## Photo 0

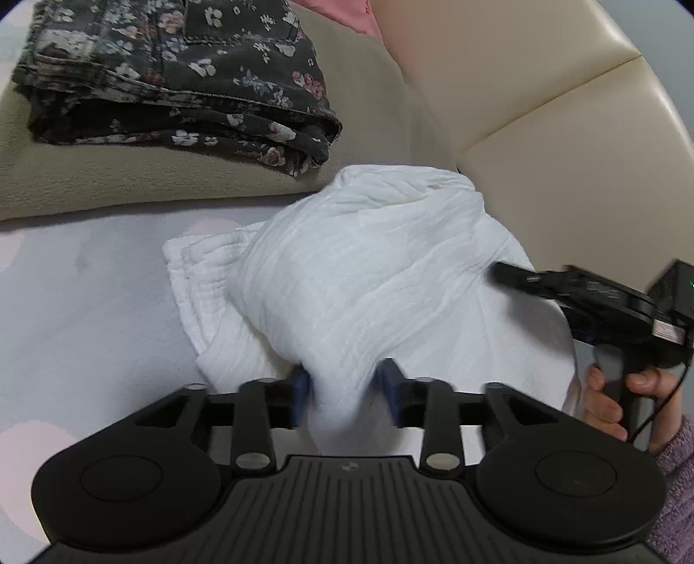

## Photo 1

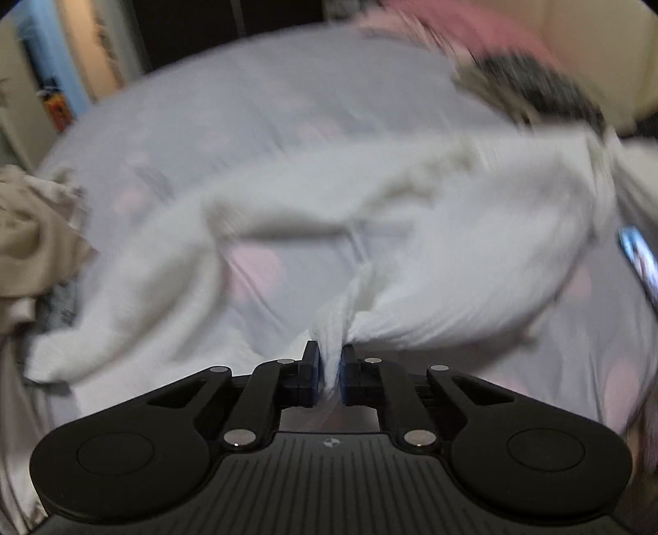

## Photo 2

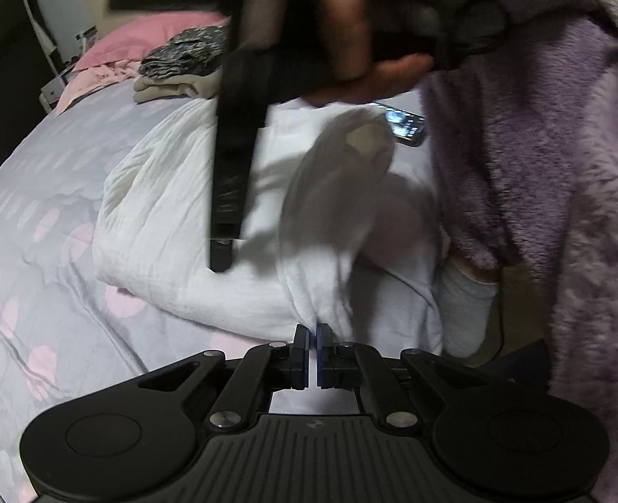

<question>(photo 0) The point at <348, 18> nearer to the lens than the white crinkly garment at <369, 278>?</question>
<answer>nope</answer>
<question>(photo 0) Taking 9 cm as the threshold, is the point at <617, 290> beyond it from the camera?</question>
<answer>yep</answer>
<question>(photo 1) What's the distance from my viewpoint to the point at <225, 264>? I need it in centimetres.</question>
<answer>31.8 cm</answer>
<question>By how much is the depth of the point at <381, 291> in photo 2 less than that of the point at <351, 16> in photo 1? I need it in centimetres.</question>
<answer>109.1 cm</answer>
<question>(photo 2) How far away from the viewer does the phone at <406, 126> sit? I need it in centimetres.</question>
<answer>34.5 cm</answer>
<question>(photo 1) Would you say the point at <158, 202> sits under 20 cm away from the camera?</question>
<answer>nope</answer>
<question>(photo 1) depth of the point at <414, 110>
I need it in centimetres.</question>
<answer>51.6 cm</answer>
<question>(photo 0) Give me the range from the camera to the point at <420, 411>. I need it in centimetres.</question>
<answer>9.6 cm</answer>
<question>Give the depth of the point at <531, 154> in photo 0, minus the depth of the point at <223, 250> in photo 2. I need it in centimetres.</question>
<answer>36.7 cm</answer>
